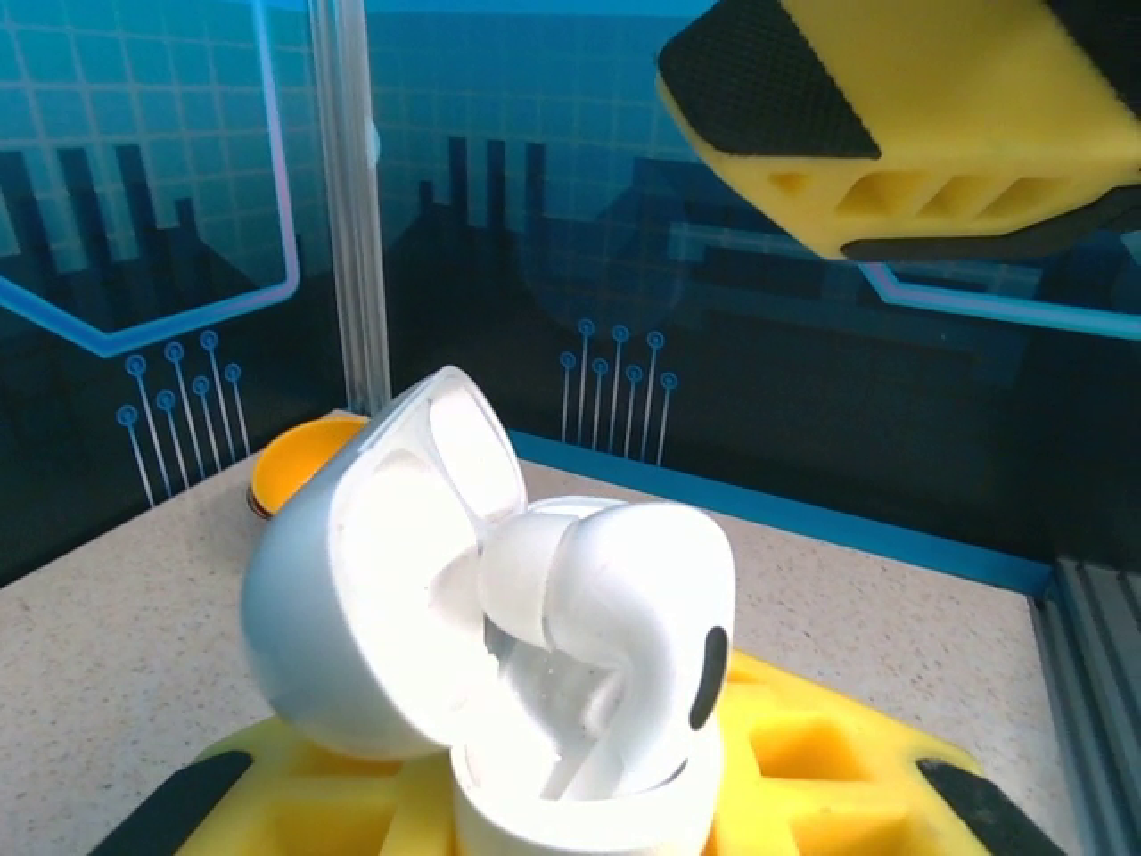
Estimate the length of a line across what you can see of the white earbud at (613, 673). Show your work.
Actual size ≈ 2.1 cm
Opposite edges: (600, 512), (624, 794)
Size in pixels = √((624 − 600)² + (794 − 512)²) = 283 px
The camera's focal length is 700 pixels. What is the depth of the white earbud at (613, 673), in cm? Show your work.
Depth = focal length × actual size / size in pixels = 700 × 2.1 / 283 = 5.2 cm
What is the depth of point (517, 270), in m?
0.711
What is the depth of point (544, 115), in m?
0.636
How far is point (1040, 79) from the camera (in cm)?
8.4
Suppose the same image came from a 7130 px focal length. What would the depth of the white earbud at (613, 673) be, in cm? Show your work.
Depth = focal length × actual size / size in pixels = 7130 × 2.1 / 283 = 52.9 cm
